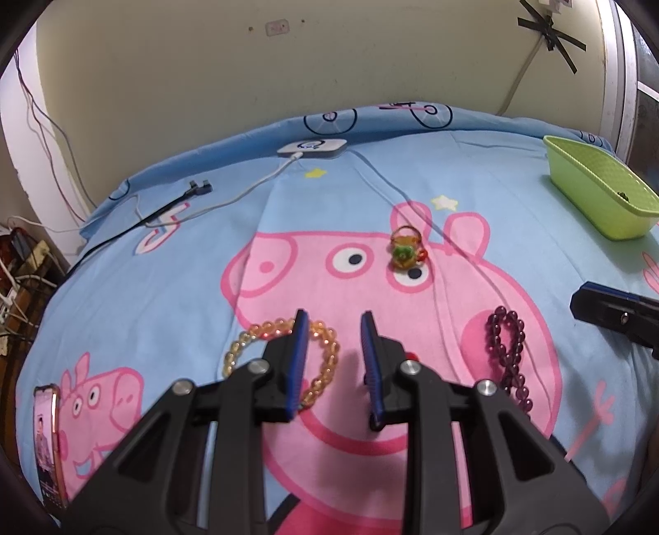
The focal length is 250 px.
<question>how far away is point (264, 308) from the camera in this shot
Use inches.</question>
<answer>6.2in</answer>
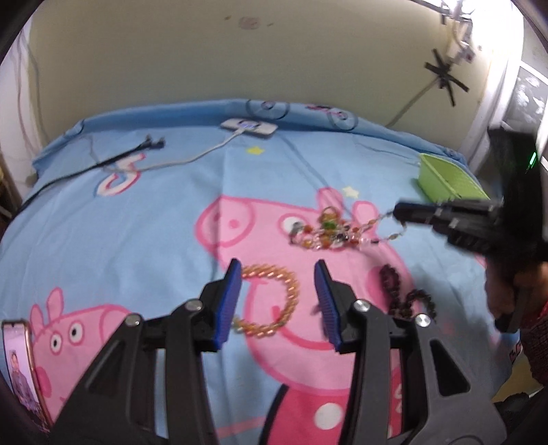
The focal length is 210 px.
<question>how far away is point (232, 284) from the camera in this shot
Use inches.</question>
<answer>3.8in</answer>
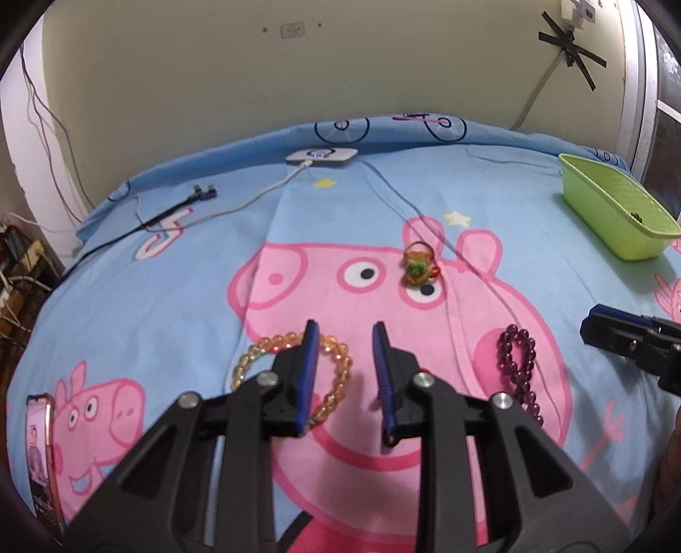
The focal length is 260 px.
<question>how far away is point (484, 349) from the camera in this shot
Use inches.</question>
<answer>5.1in</answer>
